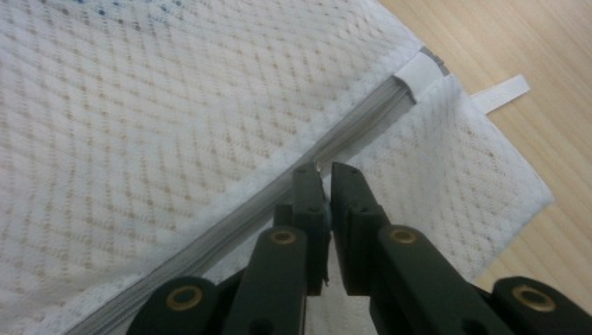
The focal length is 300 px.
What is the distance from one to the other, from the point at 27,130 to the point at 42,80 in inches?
0.82

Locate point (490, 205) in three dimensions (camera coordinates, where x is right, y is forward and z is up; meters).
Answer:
(0.087, 0.134, -0.017)

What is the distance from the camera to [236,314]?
4.9cm

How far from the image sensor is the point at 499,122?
14.5 cm

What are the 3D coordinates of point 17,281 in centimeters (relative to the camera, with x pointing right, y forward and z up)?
(-9.2, 10.0, -3.8)

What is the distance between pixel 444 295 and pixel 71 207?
12.1 centimetres

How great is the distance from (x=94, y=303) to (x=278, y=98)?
0.326ft

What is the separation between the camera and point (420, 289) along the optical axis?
53 millimetres

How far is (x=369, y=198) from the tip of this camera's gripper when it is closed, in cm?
3.4

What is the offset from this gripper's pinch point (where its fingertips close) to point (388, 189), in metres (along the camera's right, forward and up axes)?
(0.031, 0.016, -0.001)

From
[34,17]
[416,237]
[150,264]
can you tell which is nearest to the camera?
[416,237]

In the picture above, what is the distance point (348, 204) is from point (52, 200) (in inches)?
4.16

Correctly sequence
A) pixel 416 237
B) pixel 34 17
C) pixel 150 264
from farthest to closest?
1. pixel 34 17
2. pixel 150 264
3. pixel 416 237

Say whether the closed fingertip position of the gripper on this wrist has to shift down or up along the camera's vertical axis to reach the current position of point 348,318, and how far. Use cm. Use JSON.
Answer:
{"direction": "down", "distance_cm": 4.2}

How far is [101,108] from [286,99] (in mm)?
74

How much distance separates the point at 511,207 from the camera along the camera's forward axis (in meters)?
0.135

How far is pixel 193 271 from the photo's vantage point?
0.096m

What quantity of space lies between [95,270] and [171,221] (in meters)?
0.030

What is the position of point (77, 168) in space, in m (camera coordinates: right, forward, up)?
(-0.081, 0.113, 0.000)

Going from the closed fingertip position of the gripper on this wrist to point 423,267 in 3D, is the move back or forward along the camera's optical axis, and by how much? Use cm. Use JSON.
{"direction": "back", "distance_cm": 5.4}

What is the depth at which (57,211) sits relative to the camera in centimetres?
10.7

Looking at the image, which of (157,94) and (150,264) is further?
(157,94)

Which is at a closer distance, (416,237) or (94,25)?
(416,237)

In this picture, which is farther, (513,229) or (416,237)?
(513,229)

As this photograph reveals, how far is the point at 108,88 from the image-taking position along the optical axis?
120 mm

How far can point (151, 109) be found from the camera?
12.1cm

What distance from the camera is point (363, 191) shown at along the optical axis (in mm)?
83
